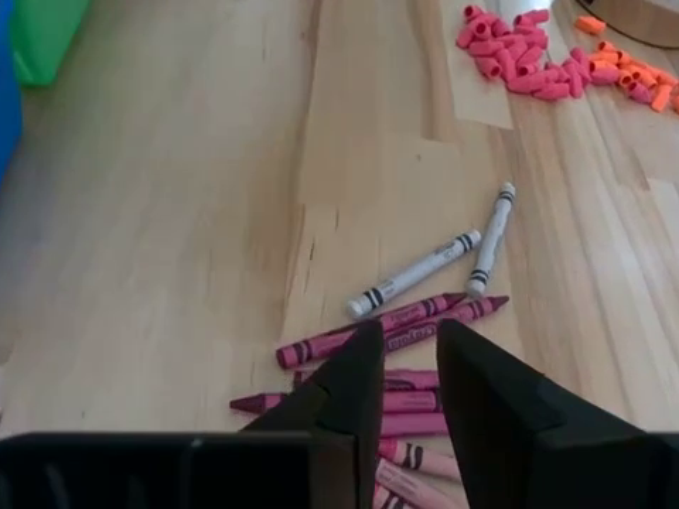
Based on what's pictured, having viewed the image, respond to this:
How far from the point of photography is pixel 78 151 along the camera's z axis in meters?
0.219

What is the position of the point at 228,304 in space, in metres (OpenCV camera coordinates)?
(-0.045, 0.021, 0.192)

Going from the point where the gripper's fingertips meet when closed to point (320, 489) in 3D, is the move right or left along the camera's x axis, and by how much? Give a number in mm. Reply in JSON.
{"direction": "left", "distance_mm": 20}

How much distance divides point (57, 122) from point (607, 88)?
37.5 centimetres

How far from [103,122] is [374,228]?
0.466 ft

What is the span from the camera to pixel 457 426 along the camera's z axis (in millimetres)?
93

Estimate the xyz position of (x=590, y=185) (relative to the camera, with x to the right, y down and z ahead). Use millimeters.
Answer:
(160, -44, 280)

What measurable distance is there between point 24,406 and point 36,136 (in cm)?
12.6

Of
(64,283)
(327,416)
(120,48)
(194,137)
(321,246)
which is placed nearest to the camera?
(327,416)

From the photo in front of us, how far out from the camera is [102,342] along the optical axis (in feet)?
0.574

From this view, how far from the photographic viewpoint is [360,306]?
0.643ft

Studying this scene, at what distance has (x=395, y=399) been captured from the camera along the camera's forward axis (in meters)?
0.176

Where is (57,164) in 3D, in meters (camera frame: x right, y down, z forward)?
(-0.126, -0.040, 0.214)

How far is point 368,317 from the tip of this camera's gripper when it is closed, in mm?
93

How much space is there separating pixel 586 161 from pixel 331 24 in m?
0.197

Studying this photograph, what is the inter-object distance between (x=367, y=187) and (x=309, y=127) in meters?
0.050

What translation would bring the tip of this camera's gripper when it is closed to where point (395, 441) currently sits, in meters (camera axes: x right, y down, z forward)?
(0.002, 0.050, 0.061)

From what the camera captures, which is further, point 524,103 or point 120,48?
point 524,103

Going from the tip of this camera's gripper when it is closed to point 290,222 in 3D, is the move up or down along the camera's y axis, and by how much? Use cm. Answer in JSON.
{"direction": "up", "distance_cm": 3.4}

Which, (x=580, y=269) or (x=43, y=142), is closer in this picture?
(x=43, y=142)

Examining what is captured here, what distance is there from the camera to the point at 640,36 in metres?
0.399

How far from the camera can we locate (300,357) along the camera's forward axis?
7.04 inches

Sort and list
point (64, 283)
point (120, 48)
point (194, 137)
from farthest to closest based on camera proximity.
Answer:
point (120, 48) → point (194, 137) → point (64, 283)

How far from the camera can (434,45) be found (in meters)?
0.330

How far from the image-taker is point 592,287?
234 mm

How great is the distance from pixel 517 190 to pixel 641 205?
91 millimetres
